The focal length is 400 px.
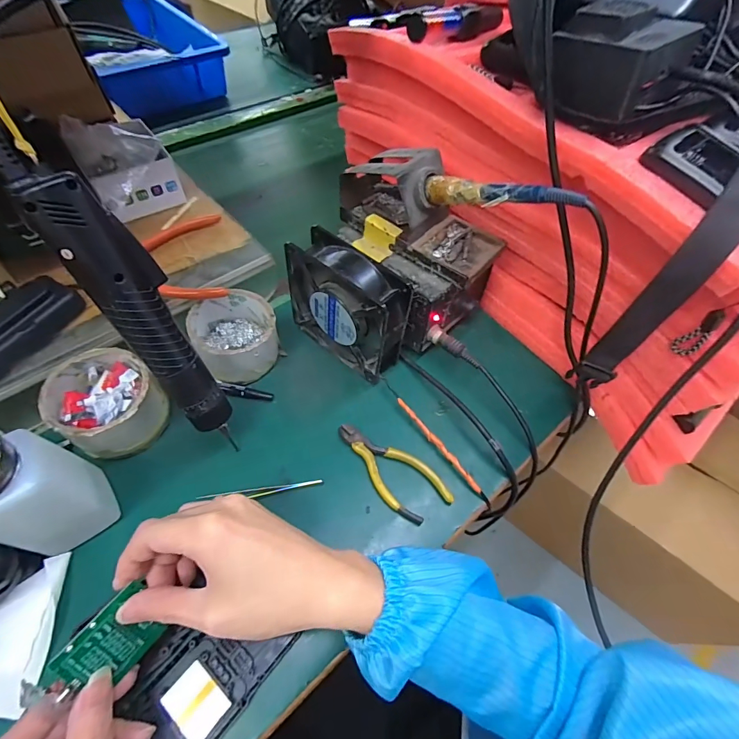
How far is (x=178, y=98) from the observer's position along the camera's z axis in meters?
0.667

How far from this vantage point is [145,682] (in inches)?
10.43

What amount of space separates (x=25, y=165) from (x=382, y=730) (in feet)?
1.725

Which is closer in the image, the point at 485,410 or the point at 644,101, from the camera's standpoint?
the point at 644,101

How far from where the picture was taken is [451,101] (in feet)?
1.293

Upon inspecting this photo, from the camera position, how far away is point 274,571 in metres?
0.247

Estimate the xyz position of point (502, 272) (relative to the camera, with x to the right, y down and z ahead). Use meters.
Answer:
(0.147, -0.107, 0.439)

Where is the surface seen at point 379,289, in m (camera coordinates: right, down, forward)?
(0.009, -0.070, 0.348)

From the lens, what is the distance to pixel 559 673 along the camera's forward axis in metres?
0.265

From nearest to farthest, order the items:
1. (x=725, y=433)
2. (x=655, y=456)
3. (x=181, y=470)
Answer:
(x=181, y=470)
(x=655, y=456)
(x=725, y=433)

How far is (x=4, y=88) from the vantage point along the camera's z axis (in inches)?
14.44

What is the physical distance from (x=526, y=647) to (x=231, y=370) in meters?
0.326

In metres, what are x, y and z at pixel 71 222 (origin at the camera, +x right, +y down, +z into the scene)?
(-0.171, -0.084, 0.228)

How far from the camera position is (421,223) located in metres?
0.379

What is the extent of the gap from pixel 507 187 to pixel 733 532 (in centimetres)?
89.0

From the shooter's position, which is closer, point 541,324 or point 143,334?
point 143,334

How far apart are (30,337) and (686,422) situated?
23.65 inches

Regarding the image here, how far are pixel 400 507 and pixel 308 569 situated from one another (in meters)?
0.118

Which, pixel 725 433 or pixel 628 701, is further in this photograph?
pixel 725 433

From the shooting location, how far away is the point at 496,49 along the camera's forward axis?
1.270 ft

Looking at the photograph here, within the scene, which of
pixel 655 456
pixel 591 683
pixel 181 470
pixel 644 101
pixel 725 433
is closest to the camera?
pixel 591 683

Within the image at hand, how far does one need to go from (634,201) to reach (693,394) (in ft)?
0.594

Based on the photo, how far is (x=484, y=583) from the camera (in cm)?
31.4
